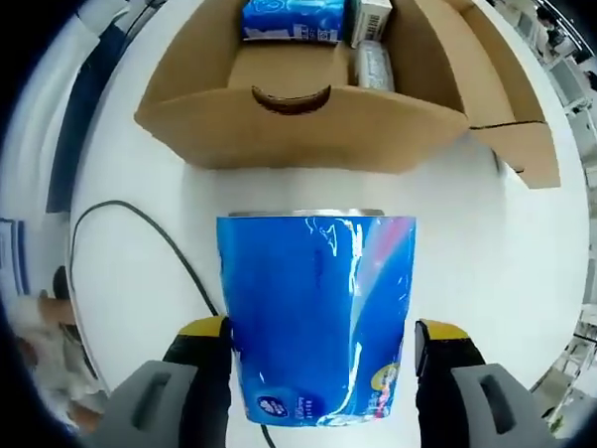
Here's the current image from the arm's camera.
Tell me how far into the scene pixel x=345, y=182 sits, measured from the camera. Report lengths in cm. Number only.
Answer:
14.6
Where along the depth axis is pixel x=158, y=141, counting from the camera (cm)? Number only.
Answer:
16.2
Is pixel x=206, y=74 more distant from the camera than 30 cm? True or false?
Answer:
False
